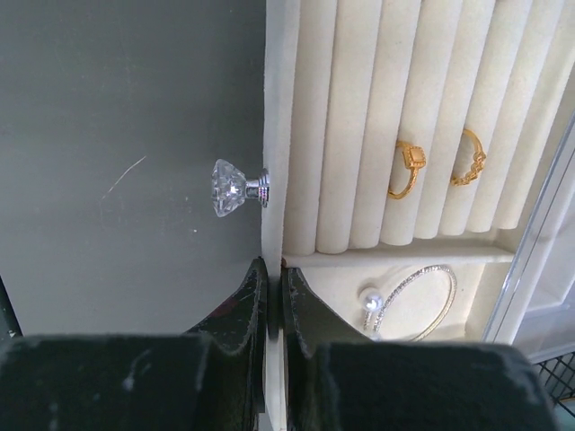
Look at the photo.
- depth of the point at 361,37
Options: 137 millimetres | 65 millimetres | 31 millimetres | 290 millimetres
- 137 millimetres
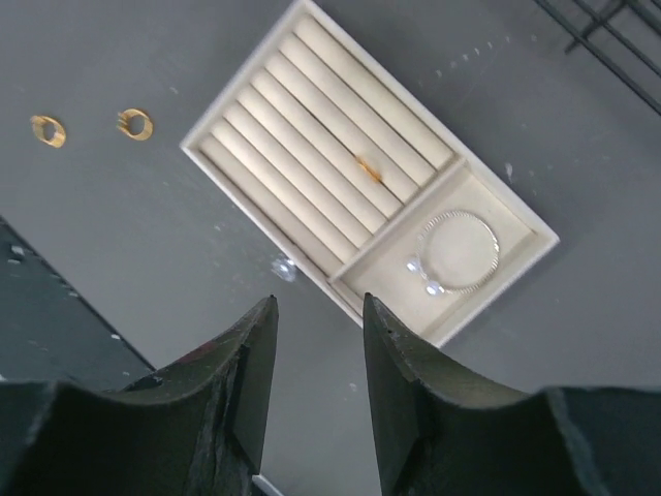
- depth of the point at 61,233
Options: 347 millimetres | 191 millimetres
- 347 millimetres
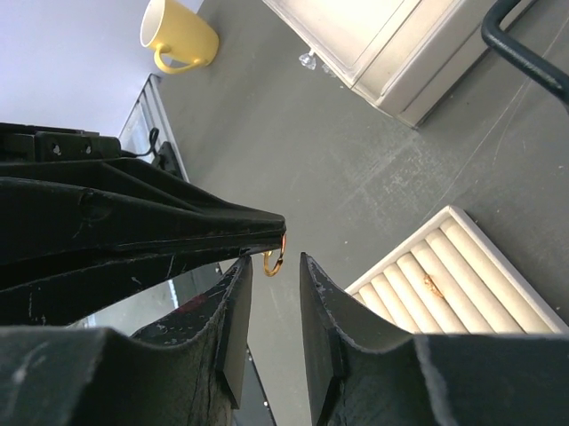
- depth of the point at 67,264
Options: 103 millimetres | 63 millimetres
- 103 millimetres
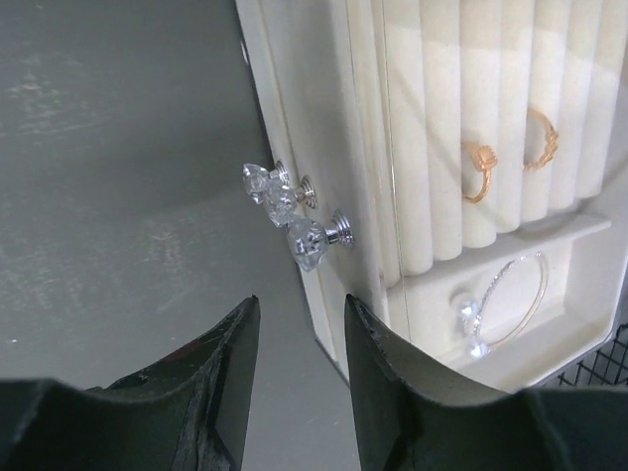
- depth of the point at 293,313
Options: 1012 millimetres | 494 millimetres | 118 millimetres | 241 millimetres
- 241 millimetres
